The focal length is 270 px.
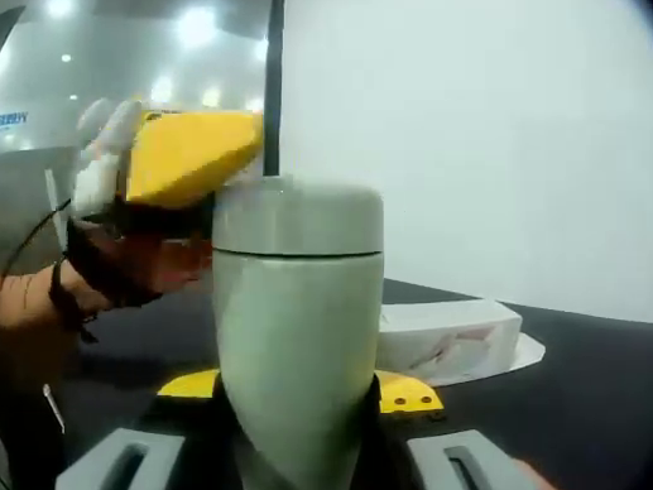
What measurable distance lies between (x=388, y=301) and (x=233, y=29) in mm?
1173

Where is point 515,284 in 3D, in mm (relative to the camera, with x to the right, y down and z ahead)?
(404, 80, 457)

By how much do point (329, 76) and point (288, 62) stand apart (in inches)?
11.18

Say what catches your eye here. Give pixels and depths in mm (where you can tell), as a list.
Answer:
- white box (449, 334): 211 mm
- dark table (606, 390)
- pale green cup (297, 352): 70 mm
- white glove (101, 150): 108 mm

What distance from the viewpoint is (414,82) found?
0.575 metres

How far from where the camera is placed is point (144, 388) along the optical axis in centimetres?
17.6

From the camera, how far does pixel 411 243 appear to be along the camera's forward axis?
0.641m

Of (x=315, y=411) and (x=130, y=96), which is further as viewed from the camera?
(x=130, y=96)

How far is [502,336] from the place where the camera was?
0.710 feet

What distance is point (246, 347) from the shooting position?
0.236 feet

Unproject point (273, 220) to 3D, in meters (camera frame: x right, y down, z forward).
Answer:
(-0.013, -0.006, 0.065)

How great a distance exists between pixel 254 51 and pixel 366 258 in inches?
47.47

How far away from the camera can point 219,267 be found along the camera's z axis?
7.5 cm

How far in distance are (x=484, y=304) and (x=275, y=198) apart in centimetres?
29.0

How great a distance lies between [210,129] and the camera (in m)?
0.060

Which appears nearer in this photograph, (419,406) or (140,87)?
(419,406)

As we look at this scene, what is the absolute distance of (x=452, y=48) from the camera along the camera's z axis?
47.8 centimetres

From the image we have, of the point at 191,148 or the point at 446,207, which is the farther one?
the point at 446,207
